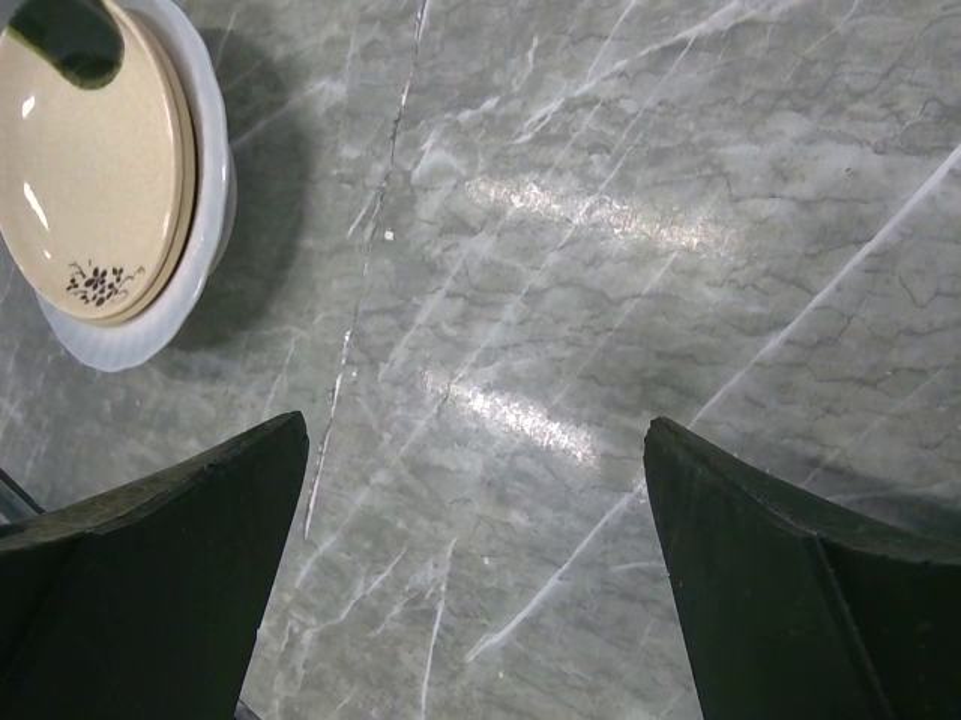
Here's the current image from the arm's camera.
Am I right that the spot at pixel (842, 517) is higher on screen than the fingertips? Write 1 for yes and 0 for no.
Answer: 0
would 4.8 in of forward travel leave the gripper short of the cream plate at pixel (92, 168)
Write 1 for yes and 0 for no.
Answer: 1
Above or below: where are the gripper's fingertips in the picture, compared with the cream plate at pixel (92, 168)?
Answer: below
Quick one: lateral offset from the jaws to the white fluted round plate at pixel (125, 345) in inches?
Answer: 6.8 to the left
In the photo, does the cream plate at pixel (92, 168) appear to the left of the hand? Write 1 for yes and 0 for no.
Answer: 1
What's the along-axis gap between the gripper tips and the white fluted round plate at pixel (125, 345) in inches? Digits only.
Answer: 4.0
